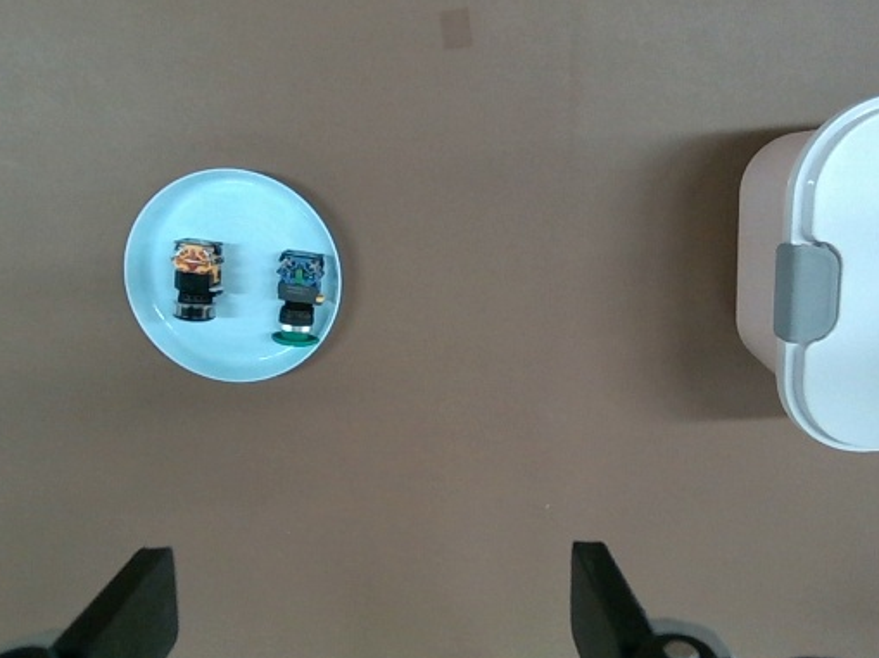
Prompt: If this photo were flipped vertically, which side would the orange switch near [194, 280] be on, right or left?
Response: left

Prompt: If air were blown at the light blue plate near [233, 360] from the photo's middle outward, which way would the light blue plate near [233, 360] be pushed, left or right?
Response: left

